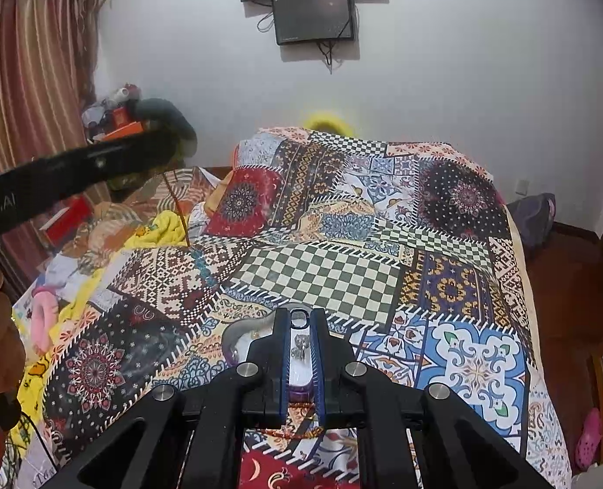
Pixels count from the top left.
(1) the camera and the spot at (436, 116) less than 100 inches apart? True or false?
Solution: true
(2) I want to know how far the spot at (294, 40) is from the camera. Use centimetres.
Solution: Depth: 106.0 centimetres.
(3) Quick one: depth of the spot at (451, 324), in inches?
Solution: It's roughly 10.4 inches from the lens.
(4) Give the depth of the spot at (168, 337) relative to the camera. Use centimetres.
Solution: 28.0 centimetres or so.
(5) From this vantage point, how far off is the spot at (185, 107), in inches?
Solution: Estimated at 60.0 inches.
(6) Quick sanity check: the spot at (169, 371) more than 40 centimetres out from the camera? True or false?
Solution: false
